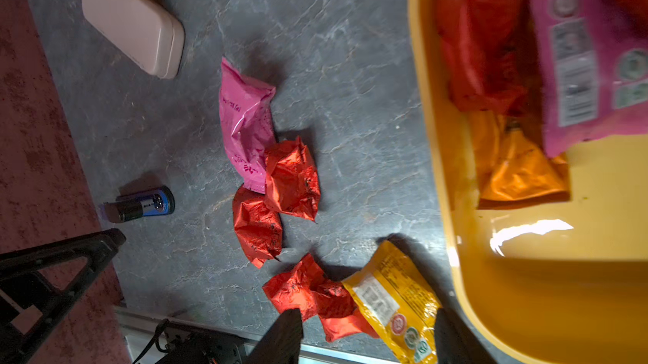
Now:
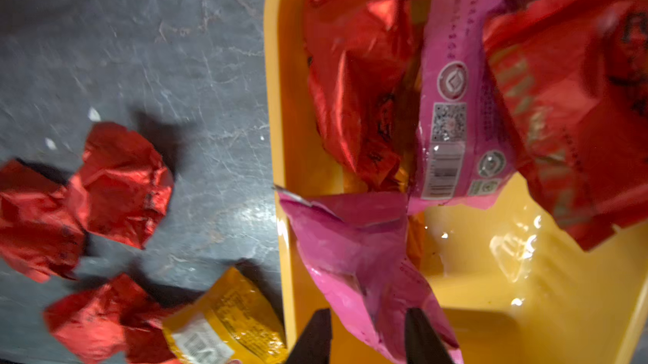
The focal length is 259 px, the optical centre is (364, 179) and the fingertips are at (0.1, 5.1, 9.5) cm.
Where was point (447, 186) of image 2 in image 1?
[586, 103]
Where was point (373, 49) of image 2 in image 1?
out of view
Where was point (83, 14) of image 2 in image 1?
[279, 78]
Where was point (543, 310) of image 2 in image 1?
out of view
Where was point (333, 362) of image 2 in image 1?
[498, 302]
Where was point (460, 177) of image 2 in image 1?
[599, 89]
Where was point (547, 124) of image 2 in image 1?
out of view
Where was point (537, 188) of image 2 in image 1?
out of view
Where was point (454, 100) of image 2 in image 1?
[571, 18]
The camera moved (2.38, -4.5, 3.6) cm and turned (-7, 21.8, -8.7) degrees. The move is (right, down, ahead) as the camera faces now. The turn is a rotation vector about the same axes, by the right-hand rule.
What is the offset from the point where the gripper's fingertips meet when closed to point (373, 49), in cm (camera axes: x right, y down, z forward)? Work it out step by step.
Match in image 1: out of view, so can't triangulate
Depth ≈ 9.0 cm
Right of the camera ≈ 0.3 cm
Down from the camera ≈ -4.2 cm
Offset = (right, down, depth) - fingertips = (0.3, -4.2, 9.0) - (0.1, 5.1, 9.5) = (0.2, -9.3, -0.5) cm
Between the fingers? no
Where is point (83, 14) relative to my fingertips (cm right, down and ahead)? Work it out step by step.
Match in image 1: (279, 78)
Lens distortion: small
With the camera's turn undone = (279, 78) rotated by (7, -21.8, 8.7) degrees = (162, -15)
Shift in x = 162 - 83 = 79 px
Pixels from centre = 162 - 364 = -202 px
Depth = (focal length * move right - pixels from centre * move ahead) / shift = (259 * 2.38 - (-202) * 3.6) / 79 = (616.42 - (-727.2)) / 79 = 1343.62 / 79 = 17.0 cm
Right of the camera ≈ -18.5 cm
Down from the camera ≈ -10.1 cm
Offset = (right, down, depth) - fingertips = (-18.5, -10.1, 17.0) - (0.1, 5.1, 9.5) = (-18.6, -15.2, 7.5) cm
Between the fingers? no
